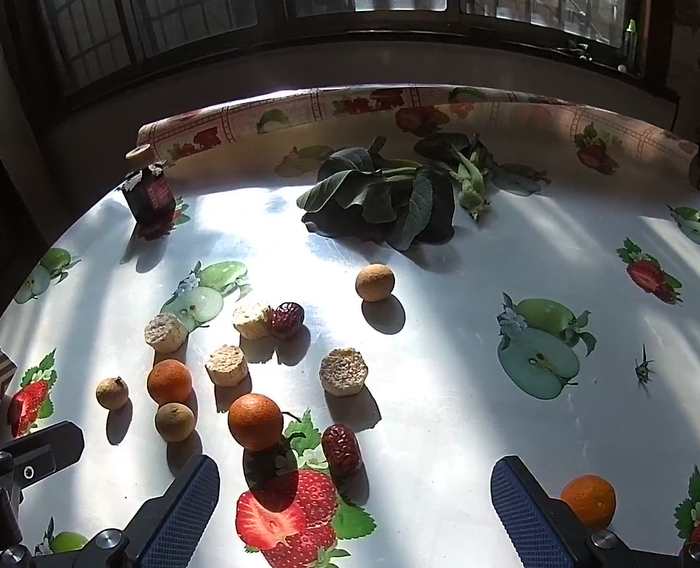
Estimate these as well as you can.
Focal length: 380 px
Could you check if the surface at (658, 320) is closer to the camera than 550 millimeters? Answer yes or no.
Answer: Yes.
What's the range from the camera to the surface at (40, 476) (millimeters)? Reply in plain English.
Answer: About 92 millimeters.
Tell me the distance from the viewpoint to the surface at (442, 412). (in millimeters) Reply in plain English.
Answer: Its depth is about 207 millimeters.
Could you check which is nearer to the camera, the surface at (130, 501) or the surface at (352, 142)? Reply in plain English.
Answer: The closer one is the surface at (130, 501).
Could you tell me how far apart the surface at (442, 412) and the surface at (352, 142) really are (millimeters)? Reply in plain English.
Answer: The distance is about 413 millimeters.
